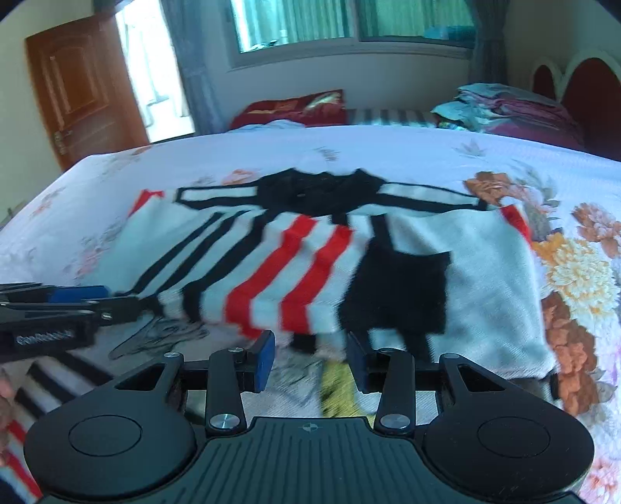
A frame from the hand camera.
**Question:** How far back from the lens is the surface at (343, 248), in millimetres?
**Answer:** 243

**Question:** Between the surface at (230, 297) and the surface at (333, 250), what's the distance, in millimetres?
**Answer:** 93

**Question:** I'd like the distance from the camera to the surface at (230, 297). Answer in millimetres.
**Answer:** 213

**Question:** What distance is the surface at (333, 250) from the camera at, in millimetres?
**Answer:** 243

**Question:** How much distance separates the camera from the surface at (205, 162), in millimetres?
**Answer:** 480

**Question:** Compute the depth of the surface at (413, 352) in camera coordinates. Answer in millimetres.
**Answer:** 167

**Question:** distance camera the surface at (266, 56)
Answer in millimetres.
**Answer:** 1578

